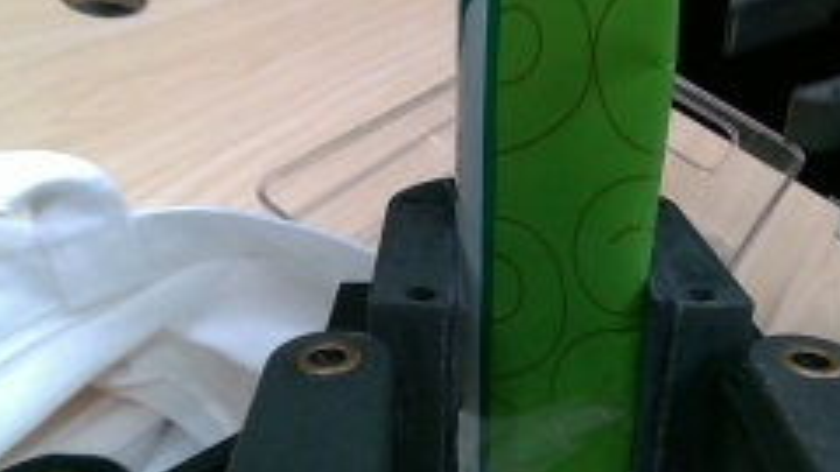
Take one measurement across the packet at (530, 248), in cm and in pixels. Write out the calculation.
Real span ≈ 2.1 cm
Opposite edges: (463, 248), (649, 248)
Span in pixels = 649 − 463 = 186 px
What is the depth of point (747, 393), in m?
0.07
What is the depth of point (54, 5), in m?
0.43
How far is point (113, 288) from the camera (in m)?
0.22
